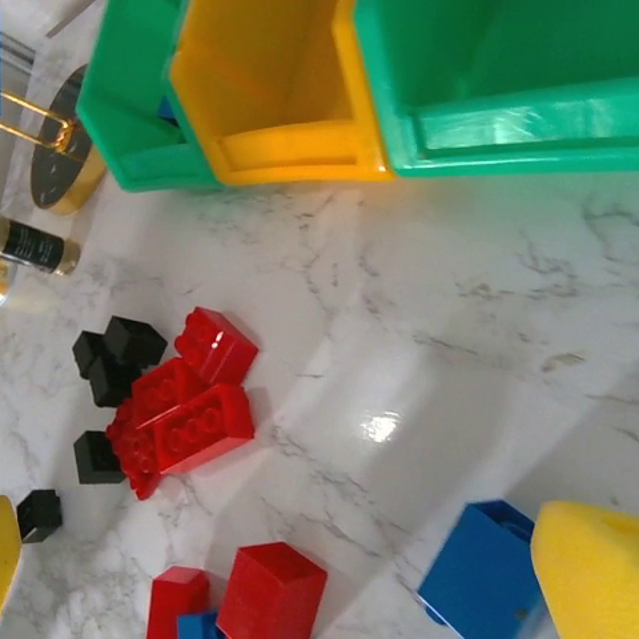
1. If you sort the red cube near (274, 591) and the blue lego near (478, 589) by x ascending, which is at index 0, the blue lego near (478, 589) or the red cube near (274, 591)?
The red cube.
2. On which side of the blue lego near (478, 589), left or right as the camera sees it, should a brace go so it doesn't tip when the gripper pulls it sideways?
Left.
